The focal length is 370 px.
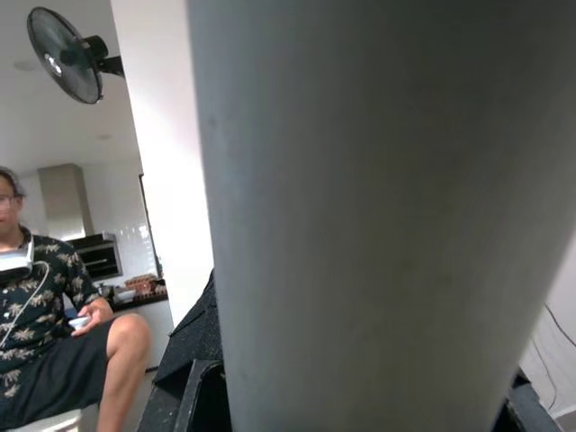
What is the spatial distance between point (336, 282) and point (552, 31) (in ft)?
0.113

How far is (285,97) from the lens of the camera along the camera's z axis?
0.131 ft

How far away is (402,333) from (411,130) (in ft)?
0.087

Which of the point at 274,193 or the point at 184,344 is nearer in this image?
the point at 274,193

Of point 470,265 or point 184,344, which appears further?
point 184,344

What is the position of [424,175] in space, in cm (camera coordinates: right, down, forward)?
(1.5, -0.4, 4.0)

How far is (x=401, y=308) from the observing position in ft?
0.152

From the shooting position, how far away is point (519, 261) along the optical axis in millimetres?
46

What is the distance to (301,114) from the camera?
0.040 meters

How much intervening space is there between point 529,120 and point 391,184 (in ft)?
0.052

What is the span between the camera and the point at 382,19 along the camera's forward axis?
0.118 feet

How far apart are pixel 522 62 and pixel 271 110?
0.026 metres

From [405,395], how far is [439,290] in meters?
0.018

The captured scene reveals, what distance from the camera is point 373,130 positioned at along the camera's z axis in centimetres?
3.9

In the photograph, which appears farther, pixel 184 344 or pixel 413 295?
pixel 184 344

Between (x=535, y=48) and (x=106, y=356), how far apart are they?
1231mm

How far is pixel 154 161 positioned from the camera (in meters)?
0.881

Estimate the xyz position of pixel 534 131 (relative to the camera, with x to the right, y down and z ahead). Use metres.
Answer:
(0.026, -0.009, 0.039)

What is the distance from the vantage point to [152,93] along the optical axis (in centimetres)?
88.2

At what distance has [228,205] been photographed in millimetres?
49

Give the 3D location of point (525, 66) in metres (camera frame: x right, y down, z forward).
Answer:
(0.024, -0.015, 0.037)
